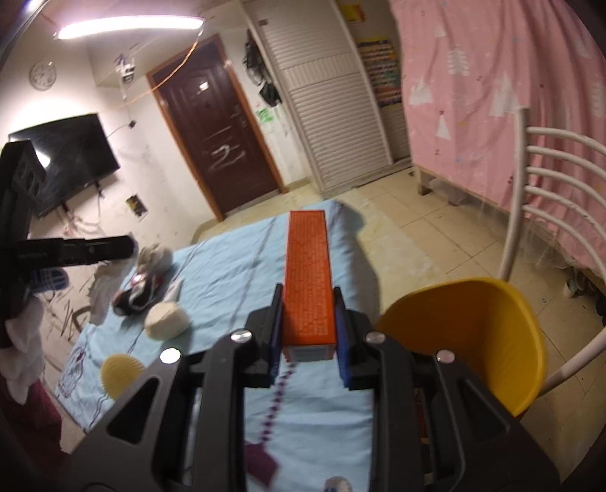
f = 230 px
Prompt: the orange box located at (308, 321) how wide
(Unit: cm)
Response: 2.3

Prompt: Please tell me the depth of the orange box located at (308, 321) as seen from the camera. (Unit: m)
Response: 0.097

